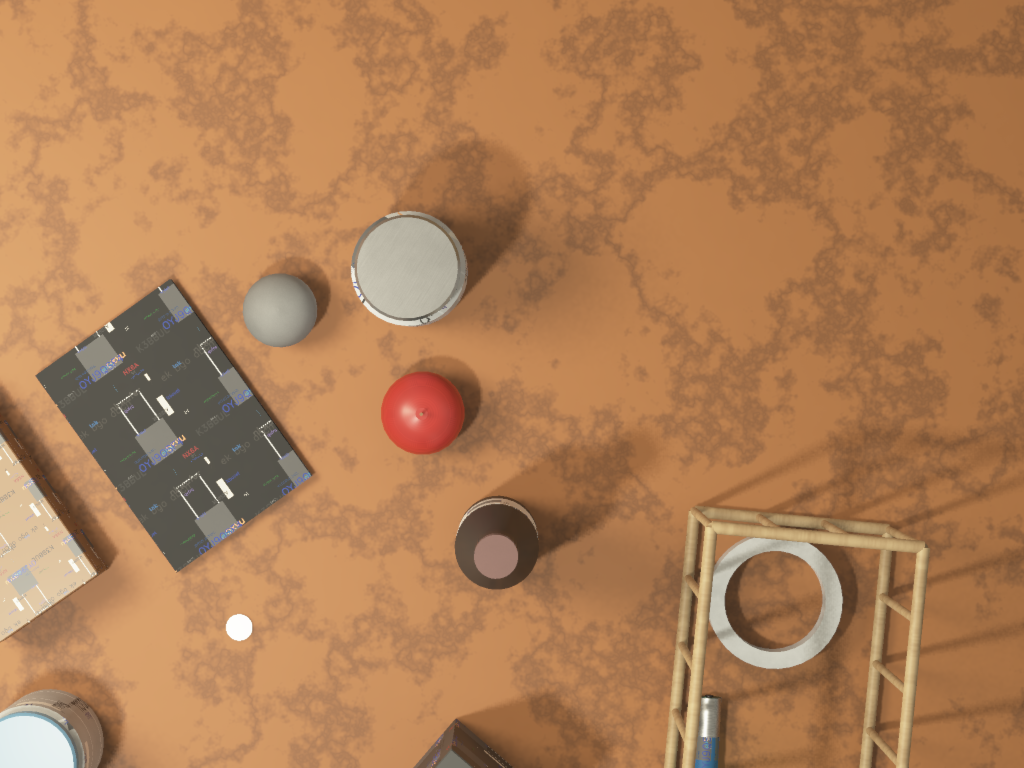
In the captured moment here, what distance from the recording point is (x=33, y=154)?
7.534ft

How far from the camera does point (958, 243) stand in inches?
90.44

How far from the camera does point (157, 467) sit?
2289 millimetres

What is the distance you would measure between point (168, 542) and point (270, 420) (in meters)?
0.120

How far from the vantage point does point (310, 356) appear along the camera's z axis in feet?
7.541

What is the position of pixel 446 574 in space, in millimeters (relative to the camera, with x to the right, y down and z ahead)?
(-50, 144, 2301)

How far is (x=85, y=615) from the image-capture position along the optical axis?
7.550ft

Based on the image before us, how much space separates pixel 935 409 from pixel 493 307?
34.3cm

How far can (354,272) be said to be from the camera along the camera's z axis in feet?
7.156

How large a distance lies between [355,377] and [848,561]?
15.67 inches

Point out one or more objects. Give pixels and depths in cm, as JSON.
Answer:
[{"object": "coin", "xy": [239, 627], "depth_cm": 229.9}, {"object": "ball", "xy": [279, 310], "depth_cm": 224.2}]

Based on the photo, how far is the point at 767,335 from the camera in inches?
90.48

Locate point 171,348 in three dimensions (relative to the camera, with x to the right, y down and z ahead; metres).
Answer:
(-0.256, -0.027, 2.288)

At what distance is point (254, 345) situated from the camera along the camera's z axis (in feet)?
7.541

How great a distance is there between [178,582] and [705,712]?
1.344 feet
